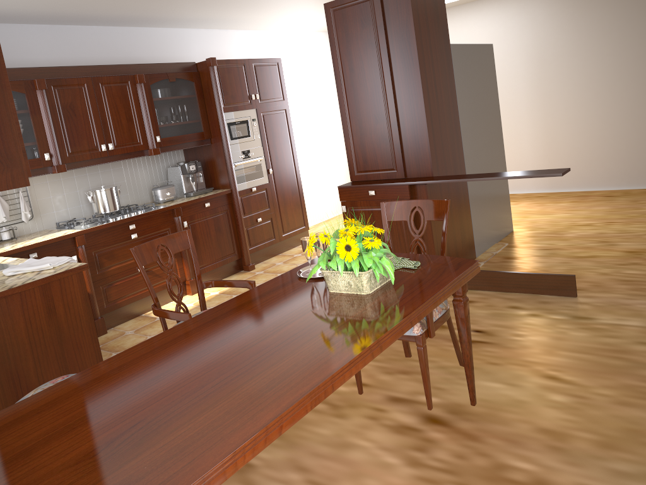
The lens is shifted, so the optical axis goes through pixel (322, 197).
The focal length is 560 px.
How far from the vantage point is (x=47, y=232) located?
4326mm

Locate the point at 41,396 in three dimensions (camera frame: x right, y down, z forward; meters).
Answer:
(-0.75, 0.53, 1.48)

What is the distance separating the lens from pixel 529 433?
2234 millimetres

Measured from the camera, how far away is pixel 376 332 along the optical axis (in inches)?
61.0

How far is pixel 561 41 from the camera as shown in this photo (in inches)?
254

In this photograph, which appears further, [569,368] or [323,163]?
[323,163]

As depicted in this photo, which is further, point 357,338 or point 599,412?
point 599,412

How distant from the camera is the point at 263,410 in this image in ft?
4.03

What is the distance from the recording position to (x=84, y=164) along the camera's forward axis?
433 cm

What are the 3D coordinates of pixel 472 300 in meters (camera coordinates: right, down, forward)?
(1.00, 0.69, 3.74)

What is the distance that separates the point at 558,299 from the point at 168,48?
13.8 feet

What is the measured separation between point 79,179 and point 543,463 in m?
4.12

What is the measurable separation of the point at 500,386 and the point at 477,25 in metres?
5.44

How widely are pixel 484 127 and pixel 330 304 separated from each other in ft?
11.4

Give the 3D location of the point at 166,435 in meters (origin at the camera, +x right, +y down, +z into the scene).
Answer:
(-0.33, 0.51, 1.19)

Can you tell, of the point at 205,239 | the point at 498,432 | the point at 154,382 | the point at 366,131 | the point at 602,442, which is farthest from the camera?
the point at 205,239

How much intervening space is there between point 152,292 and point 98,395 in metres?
0.98

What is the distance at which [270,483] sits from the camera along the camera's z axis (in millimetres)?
2183

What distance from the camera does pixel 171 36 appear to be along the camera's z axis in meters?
5.55

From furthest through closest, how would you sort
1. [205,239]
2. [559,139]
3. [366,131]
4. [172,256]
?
[559,139], [205,239], [366,131], [172,256]

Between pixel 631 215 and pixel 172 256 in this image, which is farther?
pixel 631 215

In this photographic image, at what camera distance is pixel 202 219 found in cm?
506

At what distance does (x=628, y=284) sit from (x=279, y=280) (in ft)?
8.39
